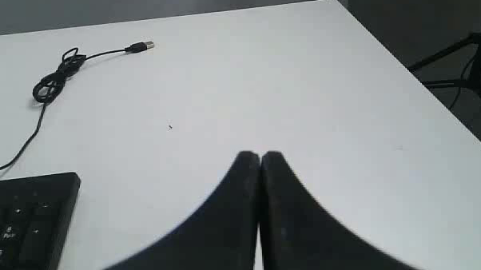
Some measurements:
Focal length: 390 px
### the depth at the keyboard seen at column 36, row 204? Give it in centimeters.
30.4 cm.

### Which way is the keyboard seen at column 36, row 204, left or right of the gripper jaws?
Left.

